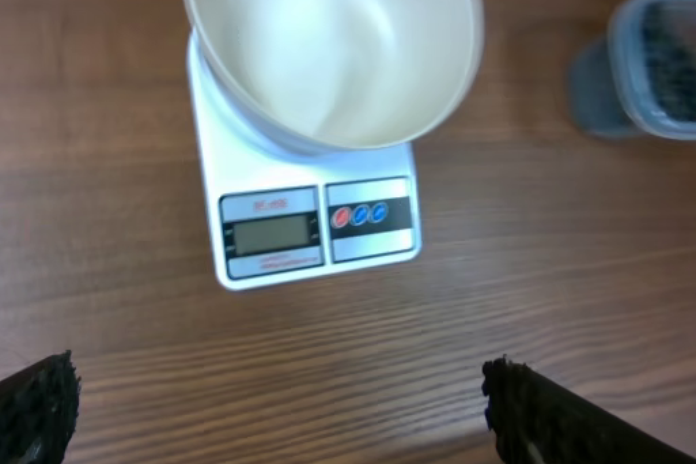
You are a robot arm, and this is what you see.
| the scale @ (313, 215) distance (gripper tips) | 0.21 metres |
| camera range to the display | 0.29 metres |
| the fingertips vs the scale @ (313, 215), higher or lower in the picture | Lower |
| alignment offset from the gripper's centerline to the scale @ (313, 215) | Right: 0.01 metres, then down: 0.05 metres |
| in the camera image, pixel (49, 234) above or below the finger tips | Above |
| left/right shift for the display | Left: 0.02 metres |
